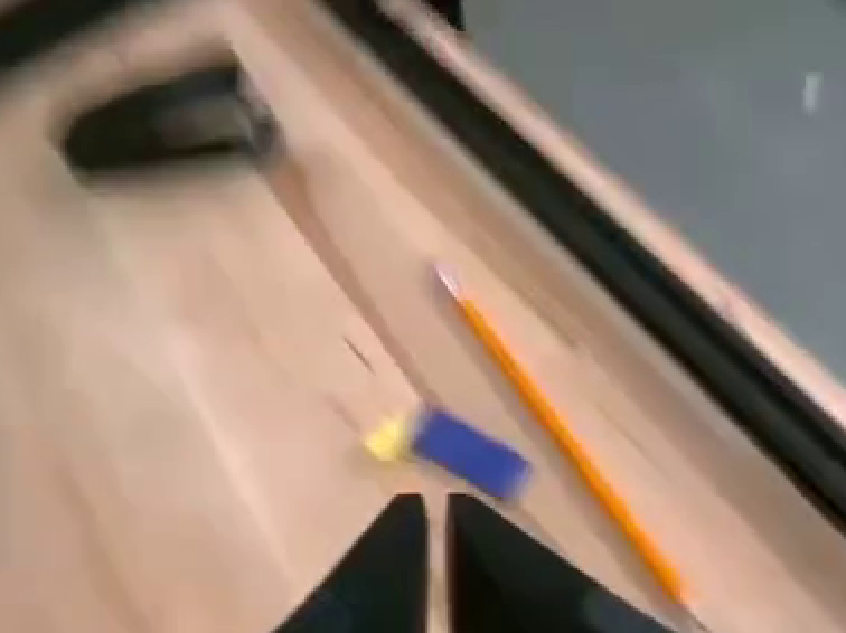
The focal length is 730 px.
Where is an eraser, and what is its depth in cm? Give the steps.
Position in the image: (455, 446)
Endpoints: (417, 425), (521, 482)
Span in the image = √((521 - 417)² + (482 - 425)²) = 119 px
Real span ≈ 4.8 cm
Depth = focal length · real span / span in the image = 730 · 4.8 / 119 = 29.4 cm
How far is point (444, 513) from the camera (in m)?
0.097
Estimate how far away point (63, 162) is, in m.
0.422
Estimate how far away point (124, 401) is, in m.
0.338
